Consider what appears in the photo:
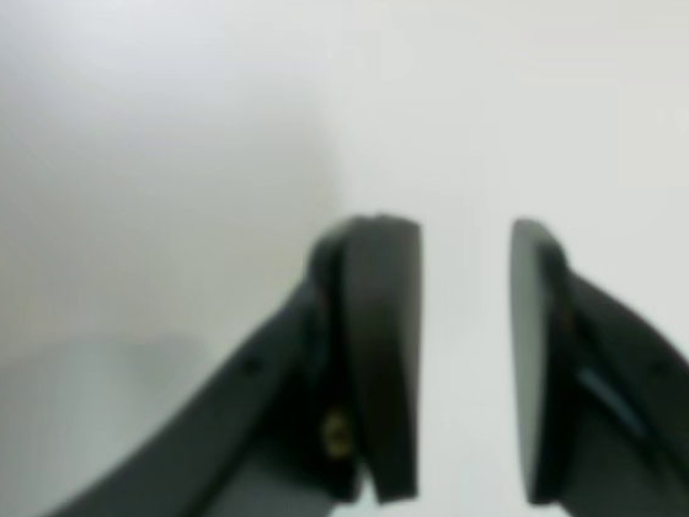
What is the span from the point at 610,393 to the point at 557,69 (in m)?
0.140

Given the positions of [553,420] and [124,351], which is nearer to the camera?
[553,420]

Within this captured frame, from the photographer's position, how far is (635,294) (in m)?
0.181

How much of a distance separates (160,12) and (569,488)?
0.181 metres

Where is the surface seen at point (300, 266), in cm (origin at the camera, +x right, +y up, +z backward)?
(-1.1, -0.3, -19.9)

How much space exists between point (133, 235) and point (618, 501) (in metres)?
0.167

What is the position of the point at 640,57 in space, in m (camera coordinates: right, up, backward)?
(0.085, 0.058, -0.187)

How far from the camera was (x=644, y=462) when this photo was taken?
0.216ft

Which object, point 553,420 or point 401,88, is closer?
point 553,420

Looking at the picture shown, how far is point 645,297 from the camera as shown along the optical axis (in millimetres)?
180

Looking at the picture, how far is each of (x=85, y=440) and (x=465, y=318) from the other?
0.115 m

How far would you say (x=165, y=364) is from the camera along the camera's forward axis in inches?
8.02

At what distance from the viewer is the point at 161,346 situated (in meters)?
0.204

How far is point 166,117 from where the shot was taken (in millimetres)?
210

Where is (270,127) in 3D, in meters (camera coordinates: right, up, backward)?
(-0.020, 0.037, -0.204)

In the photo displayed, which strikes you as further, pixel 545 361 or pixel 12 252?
pixel 12 252

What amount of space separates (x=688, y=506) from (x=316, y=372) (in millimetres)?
48

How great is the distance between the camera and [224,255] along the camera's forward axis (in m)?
0.203

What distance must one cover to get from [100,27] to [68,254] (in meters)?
0.066

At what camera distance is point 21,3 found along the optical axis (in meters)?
0.221

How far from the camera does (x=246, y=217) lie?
0.667ft
